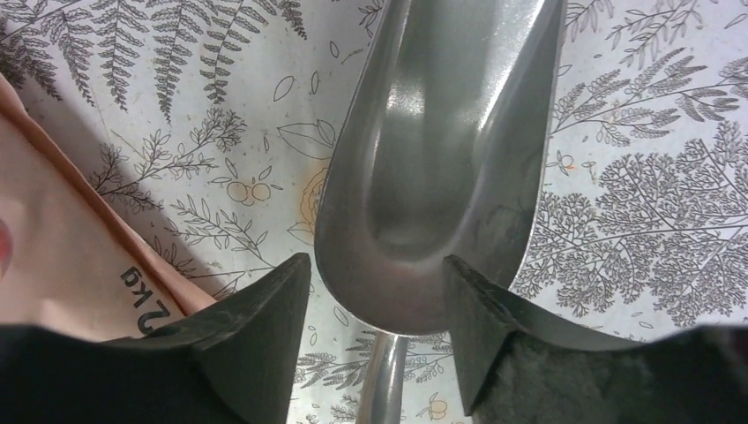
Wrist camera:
How much lateral travel brings the tool tip in line with the scoop?
Answer:
right 0.024 m
how much further does the gripper need to advance to be level with the scoop
Answer:
0.033 m
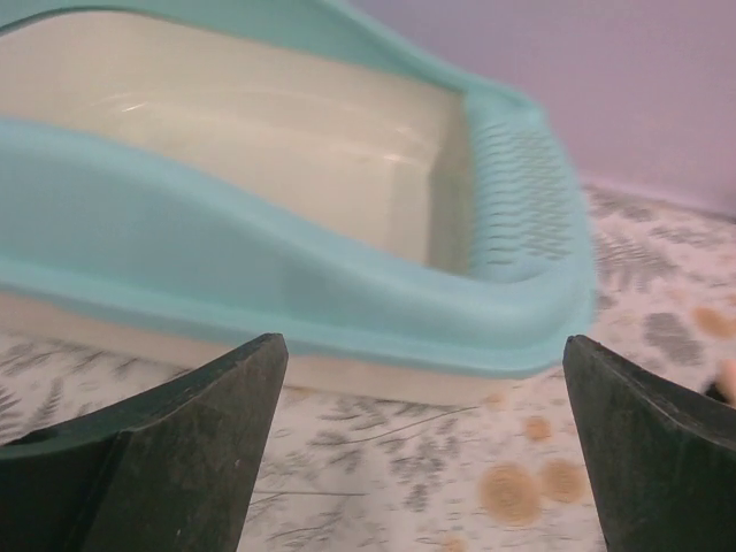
How much lateral travel brings the tool tip in line with the litter box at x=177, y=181?
Answer:
left 0.111 m
how much further does the gripper need to advance to be level with the litter box
Answer:
0.093 m
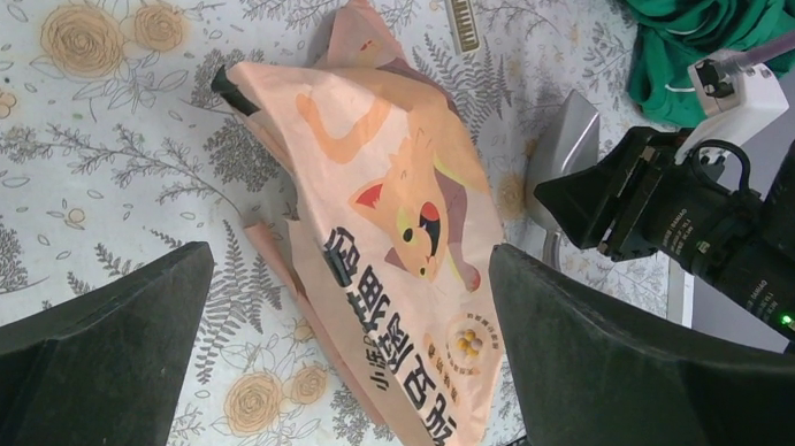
How much lateral travel brings the tool tip in line with the scoop?
Answer:
right 0.194 m
how much further does the gripper need to advance to be level with the bag at x=394, y=235
Answer:
0.074 m
